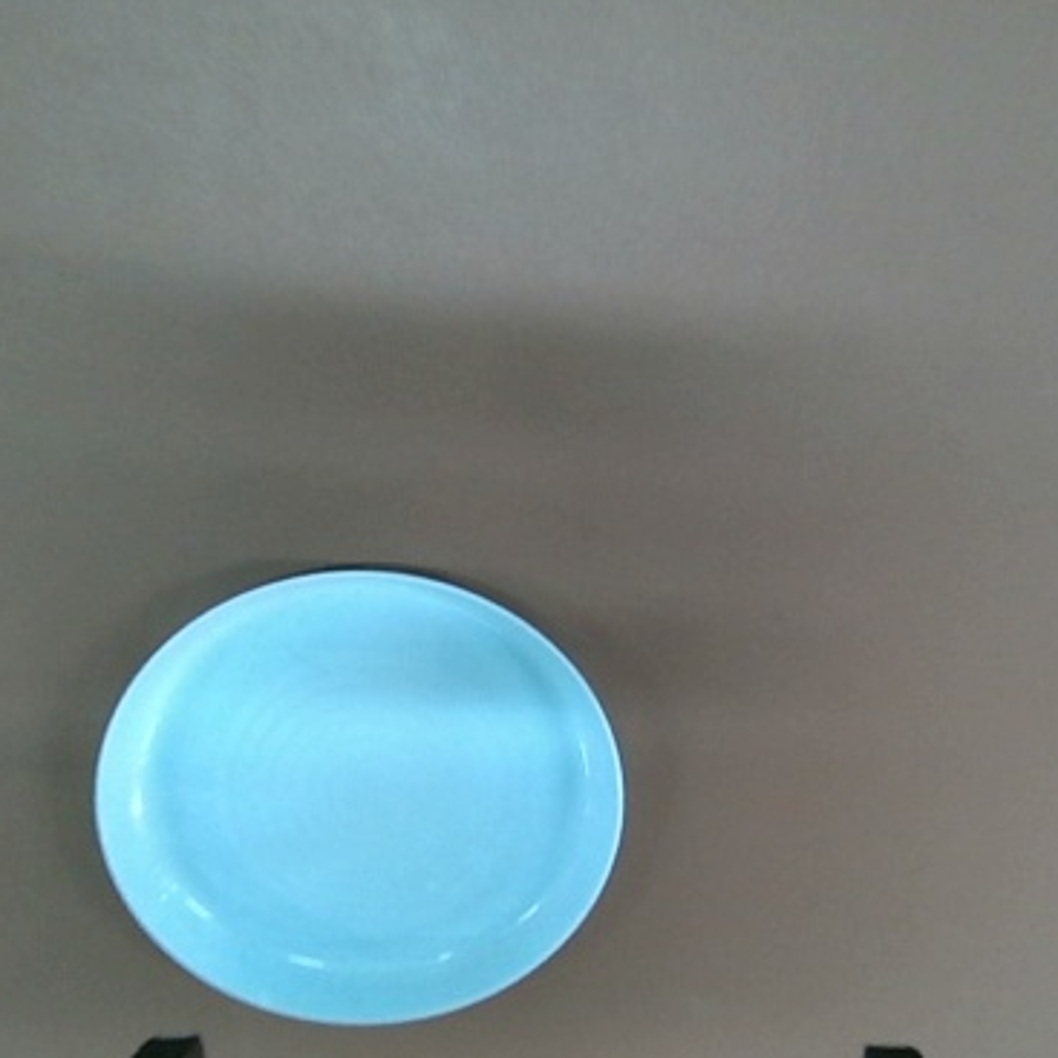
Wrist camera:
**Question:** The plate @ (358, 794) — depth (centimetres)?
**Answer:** That's 41.9 cm.

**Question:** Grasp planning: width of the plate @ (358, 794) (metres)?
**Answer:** About 0.189 m across.

